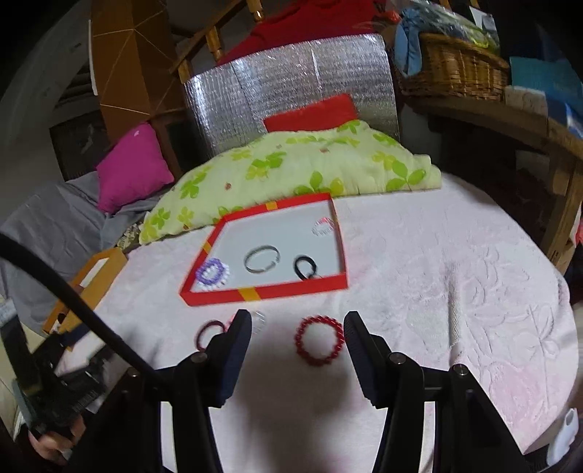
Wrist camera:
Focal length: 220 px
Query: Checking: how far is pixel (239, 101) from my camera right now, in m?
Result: roughly 0.876 m
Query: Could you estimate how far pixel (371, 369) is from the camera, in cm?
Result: roughly 7.6 cm
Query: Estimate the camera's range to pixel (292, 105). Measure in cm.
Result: roughly 87.4 cm
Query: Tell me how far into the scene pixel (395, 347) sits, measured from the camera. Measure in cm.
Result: roughly 21.4 cm
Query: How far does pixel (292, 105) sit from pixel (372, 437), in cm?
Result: roughly 114.0 cm
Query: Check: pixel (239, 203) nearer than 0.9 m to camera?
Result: yep
